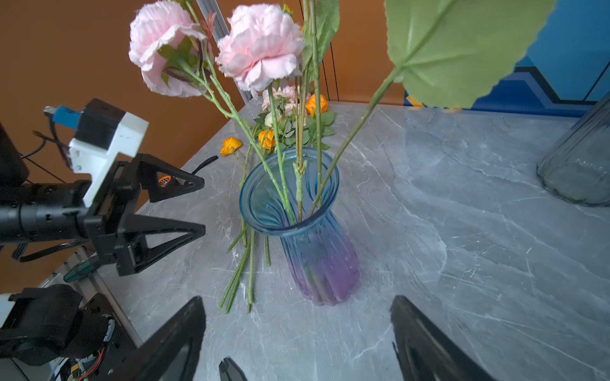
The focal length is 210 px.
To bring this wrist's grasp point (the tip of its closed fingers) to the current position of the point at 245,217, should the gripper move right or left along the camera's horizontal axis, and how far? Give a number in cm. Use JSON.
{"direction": "left", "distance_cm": 4.7}

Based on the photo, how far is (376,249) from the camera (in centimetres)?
36.7

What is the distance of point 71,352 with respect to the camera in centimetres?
34.7

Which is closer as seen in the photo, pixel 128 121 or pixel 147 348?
pixel 147 348

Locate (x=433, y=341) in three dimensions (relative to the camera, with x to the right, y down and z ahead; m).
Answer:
(0.042, 0.046, 0.066)

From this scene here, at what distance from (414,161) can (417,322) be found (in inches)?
17.47

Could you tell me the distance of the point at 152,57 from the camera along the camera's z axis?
0.19m

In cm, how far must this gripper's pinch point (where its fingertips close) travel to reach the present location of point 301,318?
28.1

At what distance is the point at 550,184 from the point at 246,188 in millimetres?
475

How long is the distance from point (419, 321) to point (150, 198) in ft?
1.11

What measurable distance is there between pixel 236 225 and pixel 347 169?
0.28 meters

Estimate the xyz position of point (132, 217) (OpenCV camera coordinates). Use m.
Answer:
(-0.161, 0.031, 0.209)

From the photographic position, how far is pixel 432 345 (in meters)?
0.07

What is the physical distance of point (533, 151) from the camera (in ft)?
1.29

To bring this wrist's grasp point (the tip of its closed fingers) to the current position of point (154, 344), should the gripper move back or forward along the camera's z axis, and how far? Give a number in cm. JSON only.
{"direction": "back", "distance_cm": 2.6}

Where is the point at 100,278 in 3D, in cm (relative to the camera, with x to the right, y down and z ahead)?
(-46.5, 21.0, 50.5)

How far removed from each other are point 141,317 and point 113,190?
313 millimetres

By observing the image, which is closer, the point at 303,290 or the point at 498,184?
the point at 303,290

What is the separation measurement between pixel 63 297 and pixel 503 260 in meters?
0.67

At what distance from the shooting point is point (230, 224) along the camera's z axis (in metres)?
0.49

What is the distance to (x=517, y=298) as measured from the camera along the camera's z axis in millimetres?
277

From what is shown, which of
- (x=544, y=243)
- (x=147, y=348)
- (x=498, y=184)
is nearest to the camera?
(x=147, y=348)

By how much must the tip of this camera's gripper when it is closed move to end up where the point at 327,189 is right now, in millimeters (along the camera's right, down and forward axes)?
(30, -45, 111)

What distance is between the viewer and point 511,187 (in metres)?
0.37

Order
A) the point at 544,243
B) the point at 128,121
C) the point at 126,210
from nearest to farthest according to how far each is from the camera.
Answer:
the point at 128,121 → the point at 126,210 → the point at 544,243

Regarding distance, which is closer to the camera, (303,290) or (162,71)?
(162,71)

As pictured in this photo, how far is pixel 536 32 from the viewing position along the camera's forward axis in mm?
75
